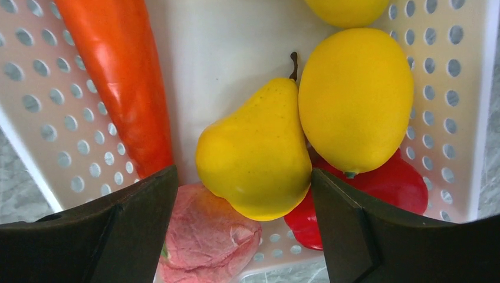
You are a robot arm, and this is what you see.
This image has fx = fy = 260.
Prompt: Tell me the along-axis distance from the gripper's tips to the yellow fruit at (357, 82).
Response: 2.6 centimeters

Prompt: need to line the fingers up with the white basket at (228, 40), which way, left or right?
Response: Left

Prompt: So is the yellow fruit at (357, 82) left of the fingers, or right of them?
Response: Right

Prompt: How far ahead of the fingertips, along the approach axis, is the white basket?
Response: 8.2 centimeters

